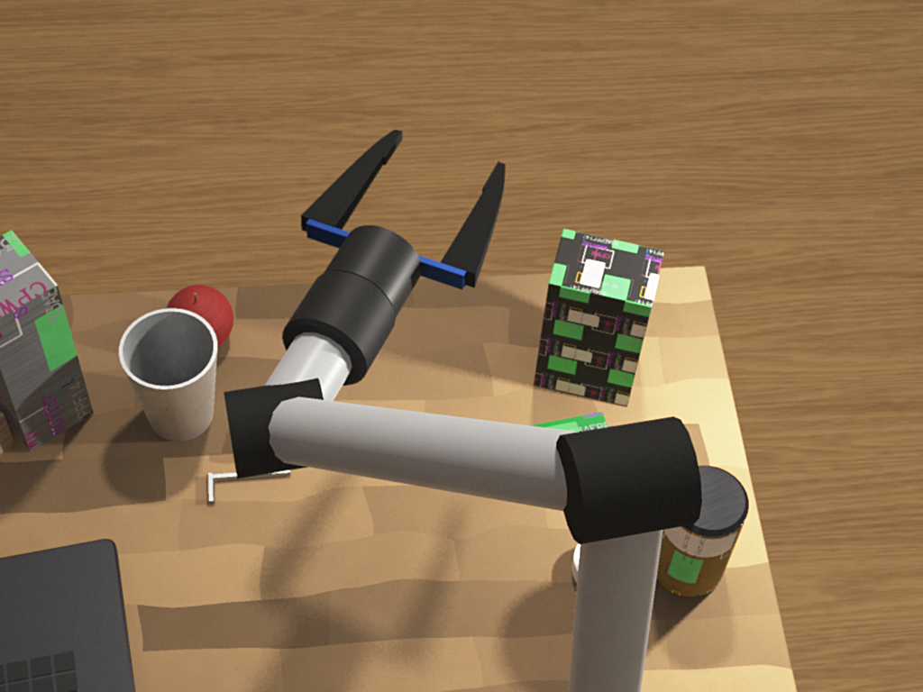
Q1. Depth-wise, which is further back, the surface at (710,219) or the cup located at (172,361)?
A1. surface at (710,219)

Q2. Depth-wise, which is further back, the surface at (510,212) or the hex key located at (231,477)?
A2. surface at (510,212)

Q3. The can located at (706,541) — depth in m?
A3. 1.3

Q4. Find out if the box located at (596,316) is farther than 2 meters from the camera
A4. nope

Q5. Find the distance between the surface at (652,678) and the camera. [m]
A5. 1.3

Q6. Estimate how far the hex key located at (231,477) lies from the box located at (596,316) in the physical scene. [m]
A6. 0.4

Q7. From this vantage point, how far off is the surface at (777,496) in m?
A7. 2.5

